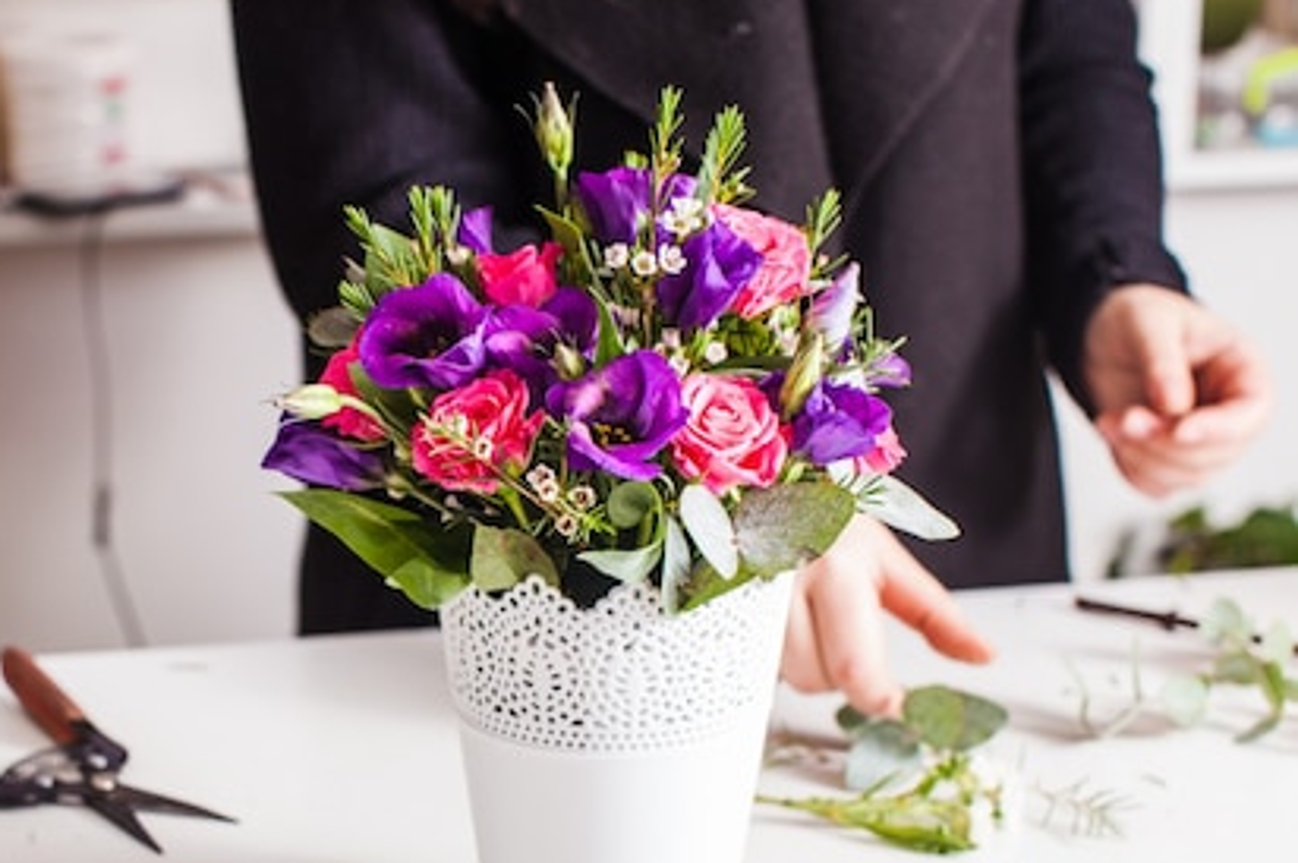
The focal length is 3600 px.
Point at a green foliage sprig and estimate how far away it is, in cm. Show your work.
Pixel: (918, 773)
Edge pixels: (767, 804), (1006, 722)
Apparent size = √((1006 − 767)² + (804 − 722)²) = 253 px
Physical size ≈ 10.5 cm
Distance from the camera = focal length × physical size ÷ apparent size = 3600 × 10.5 ÷ 253 = 149.4 cm
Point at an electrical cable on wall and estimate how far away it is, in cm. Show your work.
Pixel: (102, 429)
Edge pixels: (86, 215), (127, 644)
Apparent size = √((127 − 86)² + (644 − 215)²) = 431 px
Physical size ≈ 32.0 cm
Distance from the camera = focal length × physical size ÷ apparent size = 3600 × 32.0 ÷ 431 = 267.3 cm
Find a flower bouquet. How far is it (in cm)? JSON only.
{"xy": [600, 511], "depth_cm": 125.5}
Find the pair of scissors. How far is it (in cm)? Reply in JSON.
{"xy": [14, 785], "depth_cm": 152.4}
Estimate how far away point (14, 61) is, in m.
2.46
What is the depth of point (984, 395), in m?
1.99
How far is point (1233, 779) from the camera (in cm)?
151.3
